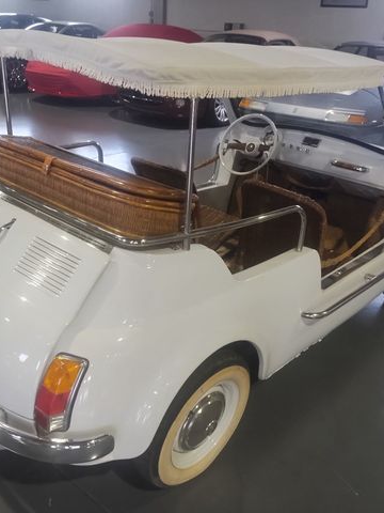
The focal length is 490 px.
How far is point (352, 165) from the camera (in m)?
2.479
